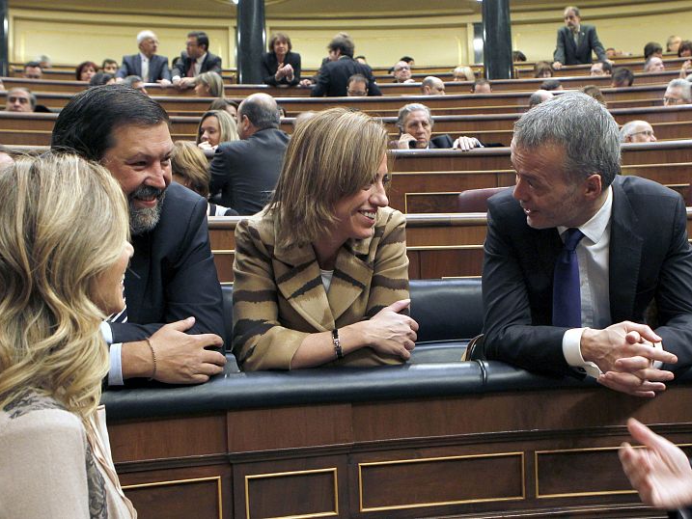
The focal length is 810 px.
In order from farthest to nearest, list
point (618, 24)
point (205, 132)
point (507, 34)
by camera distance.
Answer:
1. point (618, 24)
2. point (507, 34)
3. point (205, 132)

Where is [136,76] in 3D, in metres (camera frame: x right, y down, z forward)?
(-1.77, -1.54, 6.89)

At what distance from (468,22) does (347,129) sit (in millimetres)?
11231

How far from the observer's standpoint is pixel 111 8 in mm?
11741

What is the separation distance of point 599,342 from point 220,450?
0.63m

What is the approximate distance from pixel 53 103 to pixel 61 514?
6.44 m

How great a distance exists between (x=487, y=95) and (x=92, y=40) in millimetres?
7350

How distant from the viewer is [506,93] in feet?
22.1

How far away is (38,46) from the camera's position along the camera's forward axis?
11720 mm

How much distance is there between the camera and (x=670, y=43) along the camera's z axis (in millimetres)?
10416

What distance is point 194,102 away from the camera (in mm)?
6159

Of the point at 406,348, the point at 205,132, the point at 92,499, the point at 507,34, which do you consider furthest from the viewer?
the point at 507,34

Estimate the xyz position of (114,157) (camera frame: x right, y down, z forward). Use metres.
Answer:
(-0.43, -0.19, 1.53)

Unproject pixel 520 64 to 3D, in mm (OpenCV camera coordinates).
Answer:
(2350, -2628, 10933)

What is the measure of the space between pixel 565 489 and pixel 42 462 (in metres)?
0.87

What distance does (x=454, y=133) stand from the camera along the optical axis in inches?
227

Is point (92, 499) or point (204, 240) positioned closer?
point (92, 499)

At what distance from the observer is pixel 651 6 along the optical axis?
11540mm

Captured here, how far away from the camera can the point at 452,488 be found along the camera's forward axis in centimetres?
129

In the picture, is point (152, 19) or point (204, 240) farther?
point (152, 19)

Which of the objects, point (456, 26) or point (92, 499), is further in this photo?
point (456, 26)

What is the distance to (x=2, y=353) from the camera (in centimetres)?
78

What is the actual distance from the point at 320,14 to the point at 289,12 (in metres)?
0.48
